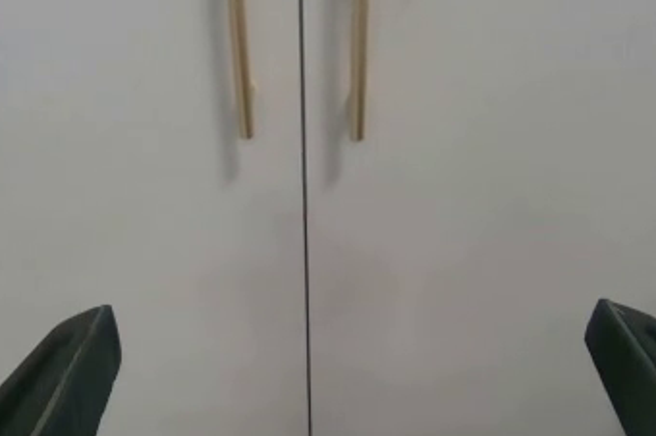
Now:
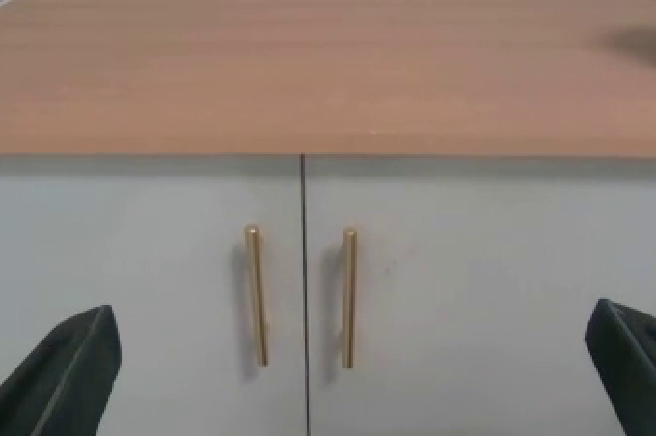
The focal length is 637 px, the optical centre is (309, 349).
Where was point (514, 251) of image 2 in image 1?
out of view
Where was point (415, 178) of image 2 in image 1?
out of view
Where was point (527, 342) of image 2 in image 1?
[587, 112]
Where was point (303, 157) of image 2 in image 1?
out of view
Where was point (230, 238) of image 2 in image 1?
out of view
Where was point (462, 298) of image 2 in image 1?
[506, 36]
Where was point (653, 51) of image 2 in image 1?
out of view
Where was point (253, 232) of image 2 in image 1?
out of view
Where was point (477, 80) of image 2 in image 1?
out of view
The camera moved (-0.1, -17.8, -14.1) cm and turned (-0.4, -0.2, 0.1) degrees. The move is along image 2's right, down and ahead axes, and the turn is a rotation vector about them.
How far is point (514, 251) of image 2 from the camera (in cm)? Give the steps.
Match in image 1: out of view, so can't triangulate
Estimated depth: about 55.1 cm
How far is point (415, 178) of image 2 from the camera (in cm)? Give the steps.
Match in image 1: out of view, so can't triangulate
Estimated depth: about 50.9 cm
